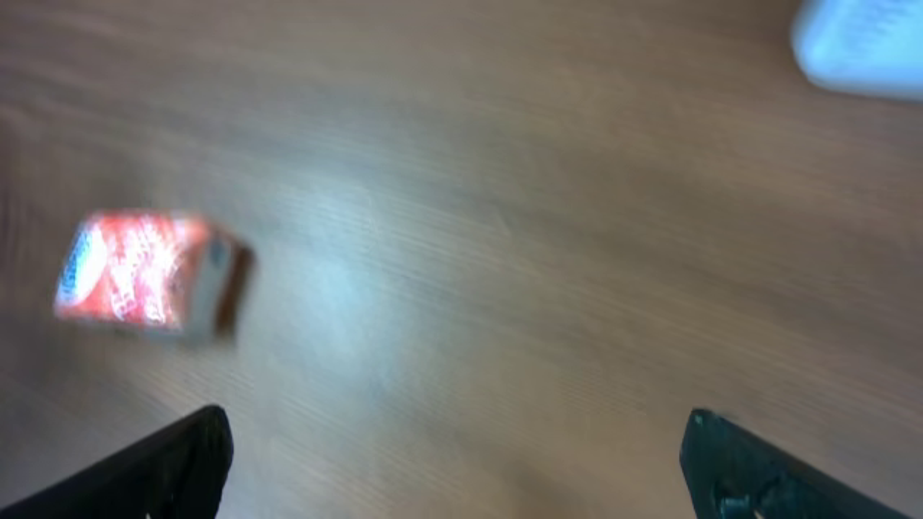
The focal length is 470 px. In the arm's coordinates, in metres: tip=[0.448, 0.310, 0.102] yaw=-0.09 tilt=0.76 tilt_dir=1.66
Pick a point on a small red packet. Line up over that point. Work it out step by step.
Small red packet: at (149, 265)
Going straight down, the gripper lands at: (500, 419)
Offset right in the image ≈ -0.159 m
Offset up in the image ≈ 0.067 m
Image right, in the arm's axes = (cos(yaw), sin(yaw)) = (cos(-0.09), sin(-0.09)) = (0.996, -0.090)
Image up, in the arm's axes = (-sin(yaw), cos(yaw)) = (0.090, 0.996)
Move = offset right × image right + offset up × image up = -0.159 × (0.996, -0.090) + 0.067 × (0.090, 0.996) = (-0.152, 0.081) m
Goal = tip + move = (0.448, 0.310) + (-0.152, 0.081) = (0.296, 0.391) m
Distance to move = √((-0.152)² + 0.081²) = 0.172 m
Lined up already (within 0.02 m)? 0.172 ≥ 0.02, so no
